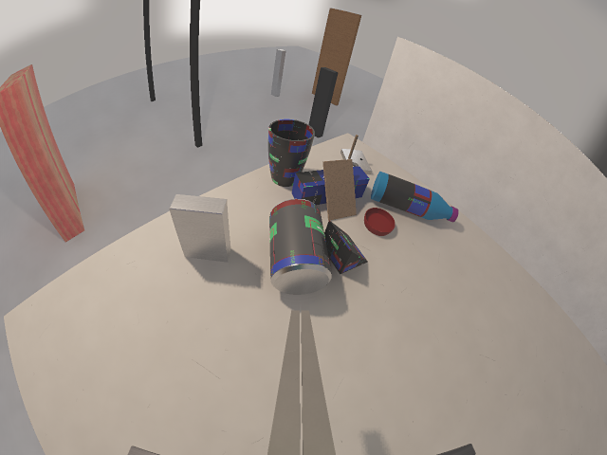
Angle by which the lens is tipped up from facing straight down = 41 deg
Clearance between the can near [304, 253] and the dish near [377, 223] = 92 mm
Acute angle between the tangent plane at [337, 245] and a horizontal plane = 90 deg
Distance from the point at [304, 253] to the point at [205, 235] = 124 mm
